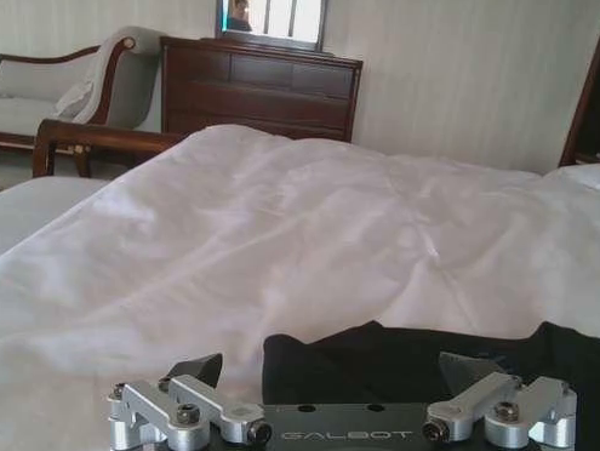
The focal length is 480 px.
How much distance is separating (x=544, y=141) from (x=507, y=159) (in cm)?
28.2

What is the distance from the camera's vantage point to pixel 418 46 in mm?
3239

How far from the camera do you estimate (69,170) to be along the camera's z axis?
2.884 m

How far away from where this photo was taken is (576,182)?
1387mm

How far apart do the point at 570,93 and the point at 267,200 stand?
3.285 metres

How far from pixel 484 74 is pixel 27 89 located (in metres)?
3.045

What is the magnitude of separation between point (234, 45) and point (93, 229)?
2515 millimetres

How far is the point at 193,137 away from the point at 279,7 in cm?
231.4

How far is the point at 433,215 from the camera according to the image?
80.6 cm

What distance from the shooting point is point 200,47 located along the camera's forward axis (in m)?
2.802

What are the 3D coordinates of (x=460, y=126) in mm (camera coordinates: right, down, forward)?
(1130, -695, 3396)

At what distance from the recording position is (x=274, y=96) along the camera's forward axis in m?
2.877

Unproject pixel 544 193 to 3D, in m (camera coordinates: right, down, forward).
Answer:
(0.574, -0.075, 1.113)

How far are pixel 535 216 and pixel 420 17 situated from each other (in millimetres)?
2672

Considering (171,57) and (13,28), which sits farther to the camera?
(13,28)

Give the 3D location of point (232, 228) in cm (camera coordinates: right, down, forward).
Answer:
(-9.1, 0.5, 64.3)

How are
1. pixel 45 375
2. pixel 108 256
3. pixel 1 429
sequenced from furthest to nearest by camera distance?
pixel 108 256 > pixel 45 375 > pixel 1 429

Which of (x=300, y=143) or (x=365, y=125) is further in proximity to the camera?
(x=365, y=125)

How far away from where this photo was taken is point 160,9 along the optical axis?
3.183 metres

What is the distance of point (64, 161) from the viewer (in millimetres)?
2820

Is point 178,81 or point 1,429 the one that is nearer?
point 1,429

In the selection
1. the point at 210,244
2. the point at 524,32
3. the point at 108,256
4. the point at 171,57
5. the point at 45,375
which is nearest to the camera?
the point at 45,375

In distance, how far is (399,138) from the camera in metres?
3.427
